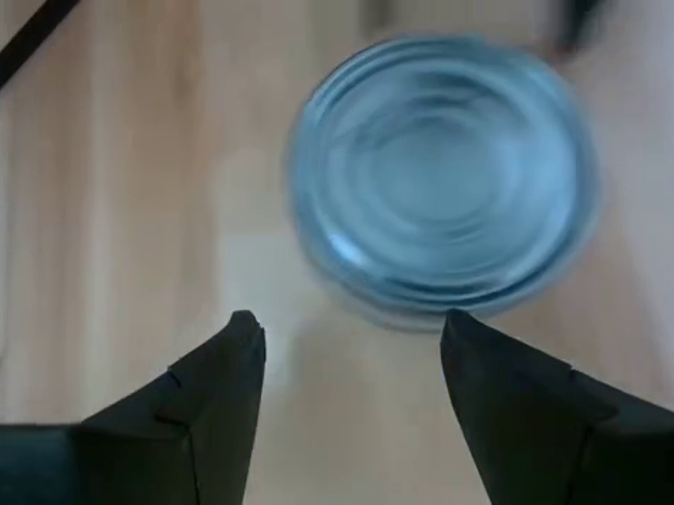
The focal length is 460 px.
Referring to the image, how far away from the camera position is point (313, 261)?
14.9 centimetres

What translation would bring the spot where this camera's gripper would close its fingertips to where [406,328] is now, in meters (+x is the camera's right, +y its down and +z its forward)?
(0.018, 0.004, 0.032)

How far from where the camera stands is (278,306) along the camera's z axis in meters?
0.145

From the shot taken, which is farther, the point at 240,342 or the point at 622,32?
the point at 622,32

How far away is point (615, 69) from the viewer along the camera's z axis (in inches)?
6.42

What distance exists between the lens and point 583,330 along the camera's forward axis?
0.140 m

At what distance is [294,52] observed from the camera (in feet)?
0.556

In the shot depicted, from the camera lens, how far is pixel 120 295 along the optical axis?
0.147 m

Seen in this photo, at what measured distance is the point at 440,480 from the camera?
130mm

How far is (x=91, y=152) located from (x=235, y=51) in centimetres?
6.5

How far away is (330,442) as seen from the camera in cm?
13.4

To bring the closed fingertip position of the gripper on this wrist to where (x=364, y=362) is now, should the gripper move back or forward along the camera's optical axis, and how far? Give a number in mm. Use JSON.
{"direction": "forward", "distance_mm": 30}

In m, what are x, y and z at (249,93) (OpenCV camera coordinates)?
(-0.033, -0.059, 0.166)

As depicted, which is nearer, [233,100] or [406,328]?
[406,328]

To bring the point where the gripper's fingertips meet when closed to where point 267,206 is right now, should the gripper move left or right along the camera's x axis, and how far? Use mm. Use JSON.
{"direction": "left", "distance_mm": 27}

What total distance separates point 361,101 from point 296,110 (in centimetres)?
3.8

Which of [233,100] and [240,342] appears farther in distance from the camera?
[233,100]

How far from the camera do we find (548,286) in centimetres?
14.4

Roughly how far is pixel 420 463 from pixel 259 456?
47mm

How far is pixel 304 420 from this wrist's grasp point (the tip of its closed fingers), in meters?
0.042

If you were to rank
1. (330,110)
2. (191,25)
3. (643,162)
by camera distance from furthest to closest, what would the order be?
1. (191,25)
2. (643,162)
3. (330,110)

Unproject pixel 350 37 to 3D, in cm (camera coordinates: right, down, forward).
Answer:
(0.5, -8.0, 17.0)

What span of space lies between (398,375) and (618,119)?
114 millimetres

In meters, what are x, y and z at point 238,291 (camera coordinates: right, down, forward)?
(-0.032, 0.013, 0.147)

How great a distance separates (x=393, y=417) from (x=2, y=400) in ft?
0.411

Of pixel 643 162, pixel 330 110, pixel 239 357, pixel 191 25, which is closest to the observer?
pixel 239 357

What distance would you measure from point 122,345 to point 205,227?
4.7cm
